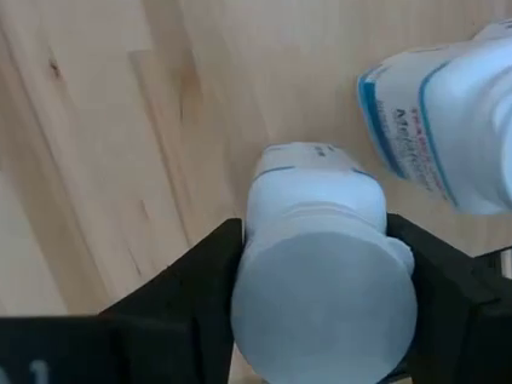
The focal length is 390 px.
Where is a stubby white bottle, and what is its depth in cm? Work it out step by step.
Location: (322, 293)
Edge pixels: (240, 262), (413, 262)
Size in pixels = 413 - 240 = 173 px
Actual size ≈ 3.5 cm
Depth = focal length * actual size / size in pixels = 390 * 3.5 / 173 = 7.9 cm
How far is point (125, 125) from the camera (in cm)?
29.6
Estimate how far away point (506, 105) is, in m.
0.085
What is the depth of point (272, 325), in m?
0.074
